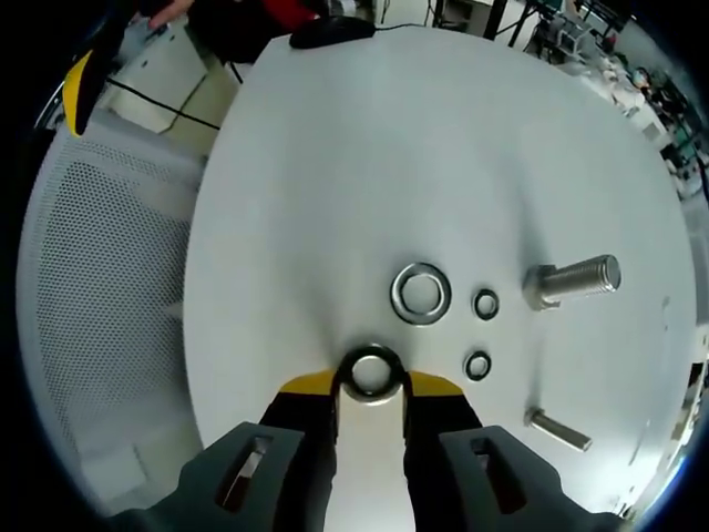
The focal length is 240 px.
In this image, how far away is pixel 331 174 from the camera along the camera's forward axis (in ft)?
0.474

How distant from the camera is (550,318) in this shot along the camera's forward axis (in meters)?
0.121

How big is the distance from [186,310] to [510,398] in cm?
22.8

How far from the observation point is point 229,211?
14.4 cm

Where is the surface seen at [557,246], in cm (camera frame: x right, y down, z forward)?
(14.5, -1.9, 13.0)

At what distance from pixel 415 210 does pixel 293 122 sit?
12.3 centimetres

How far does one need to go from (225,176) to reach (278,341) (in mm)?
131

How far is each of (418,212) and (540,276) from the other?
3.45 inches

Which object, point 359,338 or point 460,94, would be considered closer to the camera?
point 359,338

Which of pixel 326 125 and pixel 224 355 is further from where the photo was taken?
pixel 326 125

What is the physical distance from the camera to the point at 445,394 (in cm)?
8.1

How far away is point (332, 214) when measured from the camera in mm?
139

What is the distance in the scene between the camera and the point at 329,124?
0.502 feet

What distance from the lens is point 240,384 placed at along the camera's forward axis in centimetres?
12.3

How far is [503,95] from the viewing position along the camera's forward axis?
0.159 m

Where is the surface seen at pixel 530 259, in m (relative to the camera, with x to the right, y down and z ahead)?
(0.112, -0.008, 0.129)

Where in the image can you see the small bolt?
[559, 429]

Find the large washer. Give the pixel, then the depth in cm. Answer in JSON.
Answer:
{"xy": [371, 374], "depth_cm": 12.1}

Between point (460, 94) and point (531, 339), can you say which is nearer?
point (531, 339)
